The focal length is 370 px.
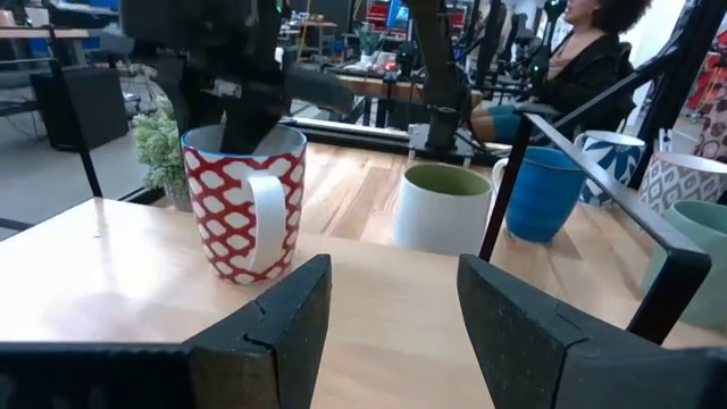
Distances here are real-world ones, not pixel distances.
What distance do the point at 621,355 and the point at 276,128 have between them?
0.26 metres

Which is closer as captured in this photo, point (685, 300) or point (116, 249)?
point (685, 300)

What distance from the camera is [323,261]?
3.89 inches

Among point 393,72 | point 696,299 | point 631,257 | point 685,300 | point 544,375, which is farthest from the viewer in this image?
point 393,72

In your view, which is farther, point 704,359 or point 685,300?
point 685,300

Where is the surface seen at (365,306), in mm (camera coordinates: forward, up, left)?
(265, -71, 0)

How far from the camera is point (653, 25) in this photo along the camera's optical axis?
290.6 cm

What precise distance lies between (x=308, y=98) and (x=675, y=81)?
66.9cm

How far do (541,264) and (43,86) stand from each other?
3534mm

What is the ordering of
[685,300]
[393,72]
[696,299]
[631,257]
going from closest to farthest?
[685,300] → [696,299] → [631,257] → [393,72]

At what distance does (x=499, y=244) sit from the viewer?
453 mm

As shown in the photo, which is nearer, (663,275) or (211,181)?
(663,275)

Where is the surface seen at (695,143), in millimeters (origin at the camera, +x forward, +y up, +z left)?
(2430, 427, -2204)

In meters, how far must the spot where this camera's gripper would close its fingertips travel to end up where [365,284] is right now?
0.18

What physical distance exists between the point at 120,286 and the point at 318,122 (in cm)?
65.6

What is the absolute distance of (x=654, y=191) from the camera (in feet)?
1.59

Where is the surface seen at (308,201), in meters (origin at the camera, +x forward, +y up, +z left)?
(0.520, 0.008, 0.081)

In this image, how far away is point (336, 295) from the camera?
0.27 meters

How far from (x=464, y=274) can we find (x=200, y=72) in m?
0.24

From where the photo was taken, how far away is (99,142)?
2941 millimetres

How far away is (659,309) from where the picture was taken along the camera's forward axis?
107 millimetres

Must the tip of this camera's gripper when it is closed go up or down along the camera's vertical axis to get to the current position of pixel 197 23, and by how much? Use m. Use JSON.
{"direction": "up", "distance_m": 0.122}

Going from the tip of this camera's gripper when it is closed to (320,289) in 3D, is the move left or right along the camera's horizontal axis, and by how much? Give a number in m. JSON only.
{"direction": "left", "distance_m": 0.021}

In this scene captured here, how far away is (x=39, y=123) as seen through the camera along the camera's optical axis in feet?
10.51

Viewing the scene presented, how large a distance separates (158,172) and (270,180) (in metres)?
0.23

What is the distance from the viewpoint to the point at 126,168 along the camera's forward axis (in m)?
2.66

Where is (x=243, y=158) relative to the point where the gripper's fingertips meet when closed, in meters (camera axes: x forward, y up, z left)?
(0.109, 0.048, 0.083)
